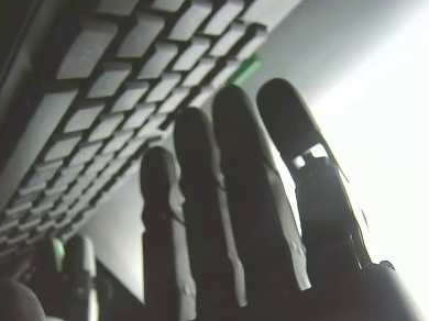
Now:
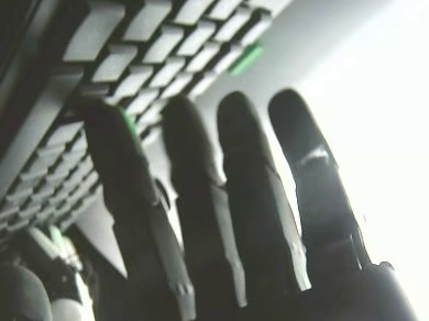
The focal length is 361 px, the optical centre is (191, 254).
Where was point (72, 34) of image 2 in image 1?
[64, 53]
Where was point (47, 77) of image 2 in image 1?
[42, 94]
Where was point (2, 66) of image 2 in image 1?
out of view
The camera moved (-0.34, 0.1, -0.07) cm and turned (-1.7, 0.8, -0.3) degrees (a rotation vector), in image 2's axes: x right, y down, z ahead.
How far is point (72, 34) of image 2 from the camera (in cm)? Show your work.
Match in image 1: (64, 53)
Lens distortion: small
With the camera's turn undone = (64, 53) rotated by (1.7, -0.8, 0.3) degrees = (57, 37)
Parallax in x = 57 - 72 = -15 px
Pixels from centre = 57 - 191 = -134 px
Depth = (focal length * move right - pixels from centre * move ahead) / parallax = (361 * (-0.34) - (-134) * (-0.07)) / (-15) = (-122.74 - 9.38) / (-15) = -132.12 / (-15) = 8.8 cm
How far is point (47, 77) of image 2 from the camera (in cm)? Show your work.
Match in image 1: (42, 94)
Lens distortion: small
With the camera's turn undone = (42, 94) rotated by (1.7, -0.8, 0.3) degrees = (35, 79)
Parallax in x = 35 - 47 = -12 px
Pixels from centre = 35 - 191 = -156 px
Depth = (focal length * move right - pixels from centre * move ahead) / parallax = (361 * (-0.34) - (-156) * (-0.07)) / (-12) = (-122.74 - 10.92) / (-12) = -133.66 / (-12) = 11.1 cm
